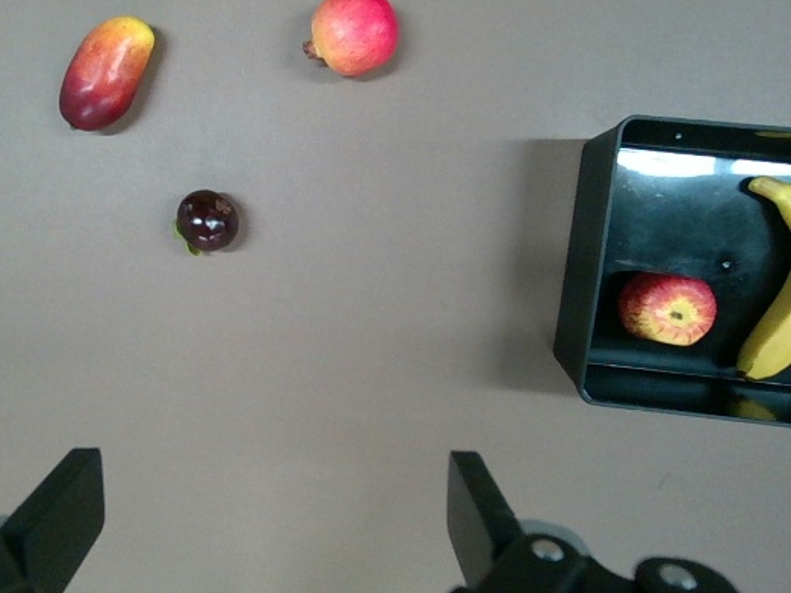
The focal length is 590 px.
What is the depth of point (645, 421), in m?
0.593
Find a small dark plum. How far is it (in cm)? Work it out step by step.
Position in the image: (207, 221)
Endpoints: (175, 228), (237, 213)
Size in the image = sqrt((237 - 175)^2 + (228 - 213)^2) = 64 px
Actual size ≈ 6.1 cm
Depth = focal length * actual size / size in the image = 590 * 6.1 / 64 = 56.2 cm
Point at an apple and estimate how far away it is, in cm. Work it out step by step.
Position in the image: (664, 306)
Endpoints: (660, 340), (674, 274)
Size in the image = sqrt((674 - 660)^2 + (340 - 274)^2) = 67 px
Actual size ≈ 6.0 cm
Depth = focal length * actual size / size in the image = 590 * 6.0 / 67 = 52.8 cm
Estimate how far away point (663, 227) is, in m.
0.568
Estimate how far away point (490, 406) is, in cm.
60.6
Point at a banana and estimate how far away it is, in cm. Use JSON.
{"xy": [766, 351], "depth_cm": 53.7}
